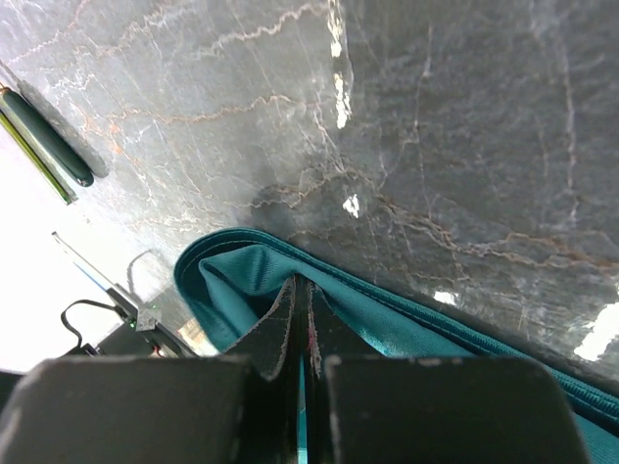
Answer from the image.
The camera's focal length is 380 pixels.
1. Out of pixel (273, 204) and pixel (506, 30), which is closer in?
pixel (506, 30)
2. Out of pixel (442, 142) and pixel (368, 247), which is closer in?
pixel (442, 142)
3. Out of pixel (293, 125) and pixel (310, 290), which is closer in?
pixel (293, 125)
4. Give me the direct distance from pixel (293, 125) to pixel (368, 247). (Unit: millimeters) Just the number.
42
